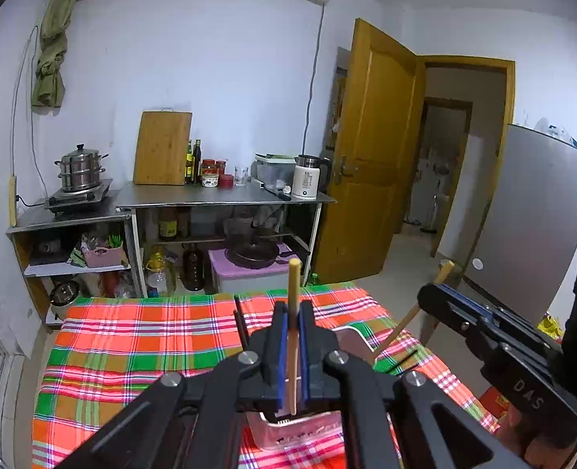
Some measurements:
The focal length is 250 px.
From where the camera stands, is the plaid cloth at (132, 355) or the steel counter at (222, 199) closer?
the plaid cloth
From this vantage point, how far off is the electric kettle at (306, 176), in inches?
52.0 in
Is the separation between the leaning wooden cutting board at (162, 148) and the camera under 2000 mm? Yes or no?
yes
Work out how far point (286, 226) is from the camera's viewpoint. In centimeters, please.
181.2 cm
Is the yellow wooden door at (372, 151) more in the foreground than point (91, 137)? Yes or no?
no
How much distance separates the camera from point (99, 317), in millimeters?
391 mm
